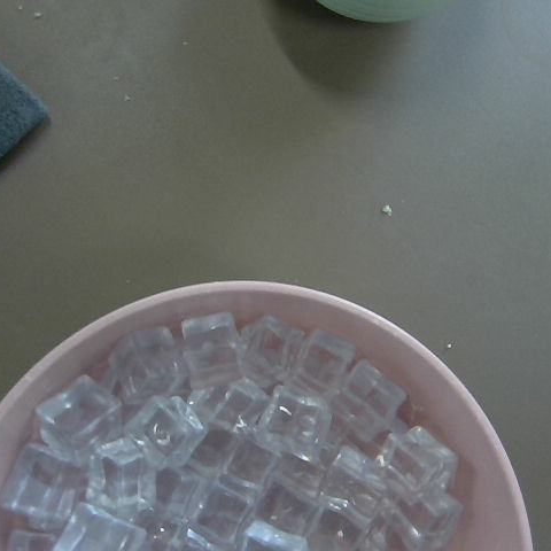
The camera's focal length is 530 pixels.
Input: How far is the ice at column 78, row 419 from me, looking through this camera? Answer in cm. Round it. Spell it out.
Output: Twenty centimetres.
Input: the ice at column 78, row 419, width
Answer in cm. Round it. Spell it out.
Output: Three centimetres.
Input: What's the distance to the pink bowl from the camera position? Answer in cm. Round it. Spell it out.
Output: Twenty centimetres.
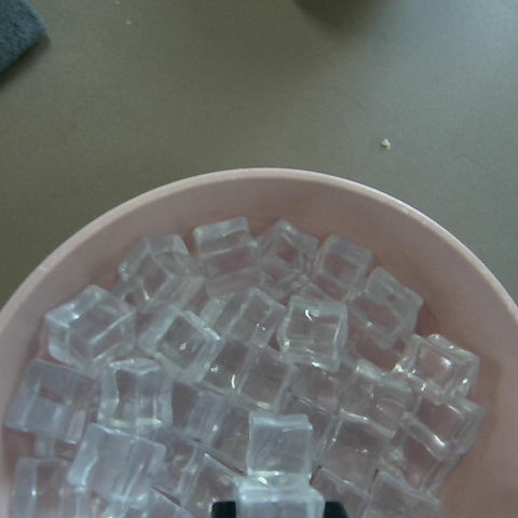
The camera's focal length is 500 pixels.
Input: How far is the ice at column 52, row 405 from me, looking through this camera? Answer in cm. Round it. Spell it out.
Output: Seventeen centimetres.
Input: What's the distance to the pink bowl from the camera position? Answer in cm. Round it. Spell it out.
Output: Eighteen centimetres.
